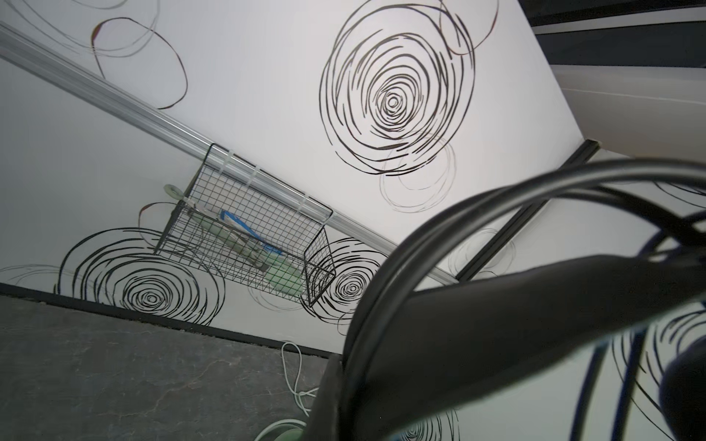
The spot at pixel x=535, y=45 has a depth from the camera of 51 cm.
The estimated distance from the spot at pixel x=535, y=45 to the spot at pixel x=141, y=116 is 74 cm.
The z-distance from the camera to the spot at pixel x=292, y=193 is 51 cm.
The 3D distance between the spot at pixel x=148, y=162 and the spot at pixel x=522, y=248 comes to 94 cm.
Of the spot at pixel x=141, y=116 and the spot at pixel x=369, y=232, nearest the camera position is the spot at pixel x=141, y=116.
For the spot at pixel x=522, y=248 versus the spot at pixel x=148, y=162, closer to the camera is the spot at pixel x=148, y=162.
